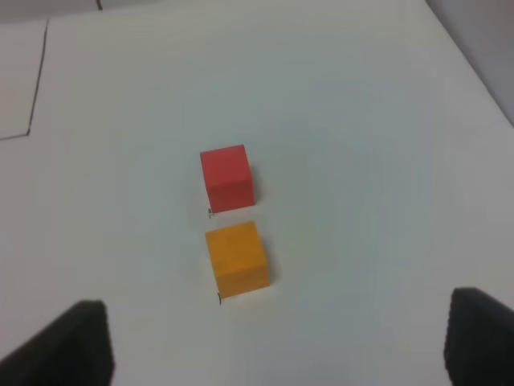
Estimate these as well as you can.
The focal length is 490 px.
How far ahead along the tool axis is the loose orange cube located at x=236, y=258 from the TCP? 225 millimeters
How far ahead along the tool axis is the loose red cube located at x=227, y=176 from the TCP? 292 millimeters
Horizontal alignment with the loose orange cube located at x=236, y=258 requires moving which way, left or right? left
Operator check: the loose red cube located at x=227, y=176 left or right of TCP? left
